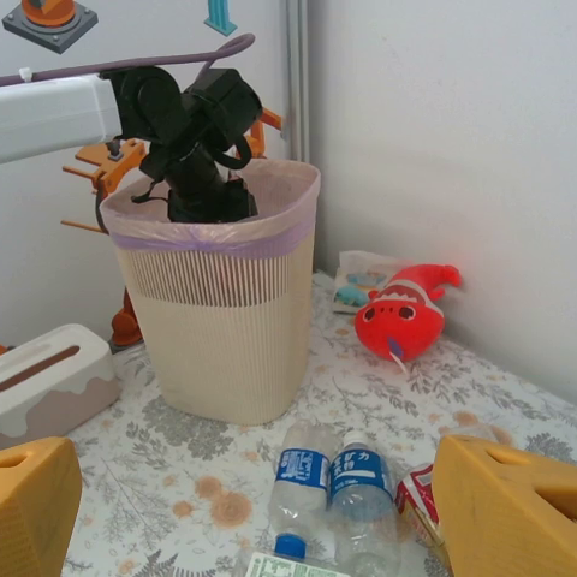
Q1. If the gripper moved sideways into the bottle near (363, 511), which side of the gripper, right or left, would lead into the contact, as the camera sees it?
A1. Right

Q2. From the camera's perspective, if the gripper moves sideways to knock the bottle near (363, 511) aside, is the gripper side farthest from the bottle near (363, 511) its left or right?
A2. Left

